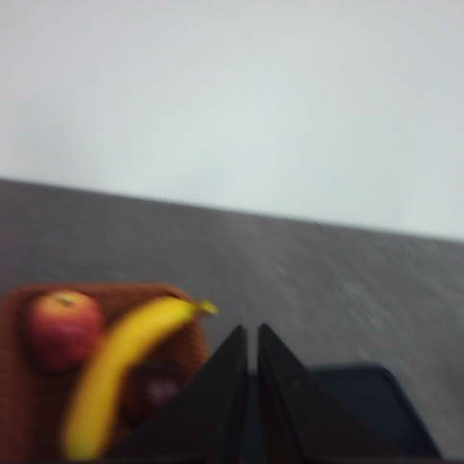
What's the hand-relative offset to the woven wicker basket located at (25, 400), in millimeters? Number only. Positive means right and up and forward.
(-208, -214, +218)
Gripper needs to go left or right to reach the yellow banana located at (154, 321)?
left
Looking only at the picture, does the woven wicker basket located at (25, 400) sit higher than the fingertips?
no
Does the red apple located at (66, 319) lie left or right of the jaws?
left
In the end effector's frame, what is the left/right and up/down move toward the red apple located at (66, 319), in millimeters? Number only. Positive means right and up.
(-177, -151)
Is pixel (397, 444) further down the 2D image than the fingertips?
yes
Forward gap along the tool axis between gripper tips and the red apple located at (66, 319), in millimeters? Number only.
256
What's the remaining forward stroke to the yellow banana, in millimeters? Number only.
300
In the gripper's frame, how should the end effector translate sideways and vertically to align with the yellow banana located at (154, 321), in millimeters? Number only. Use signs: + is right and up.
(-106, -182)
